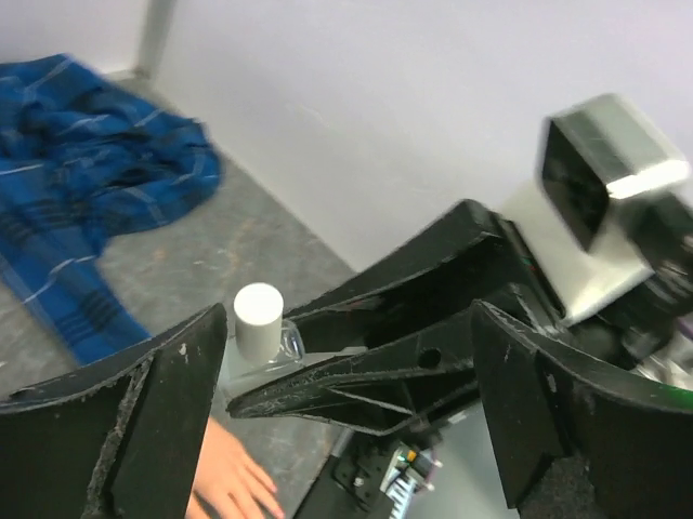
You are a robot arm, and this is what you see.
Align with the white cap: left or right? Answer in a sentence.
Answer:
With the gripper as reference, the white cap sits to the left.
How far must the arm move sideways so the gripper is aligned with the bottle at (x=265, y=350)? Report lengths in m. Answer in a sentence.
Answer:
The side offset from the fingertips to the bottle at (x=265, y=350) works out to 0.029 metres left.
